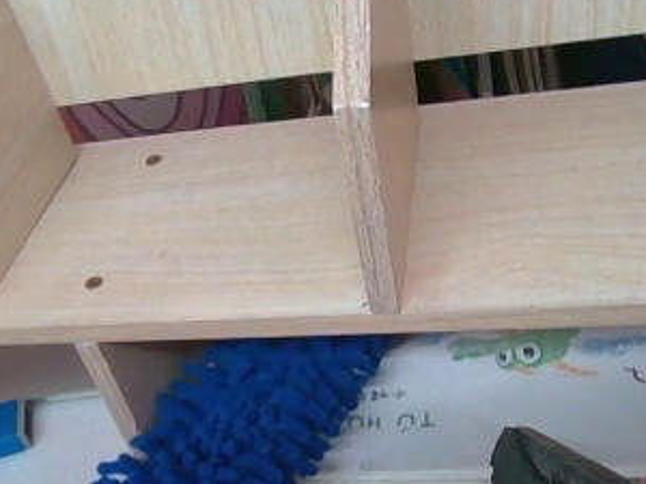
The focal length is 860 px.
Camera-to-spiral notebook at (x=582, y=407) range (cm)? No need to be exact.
41
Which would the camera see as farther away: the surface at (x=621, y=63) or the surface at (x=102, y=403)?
surface at (x=102, y=403)
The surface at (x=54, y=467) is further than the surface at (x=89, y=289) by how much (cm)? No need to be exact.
25
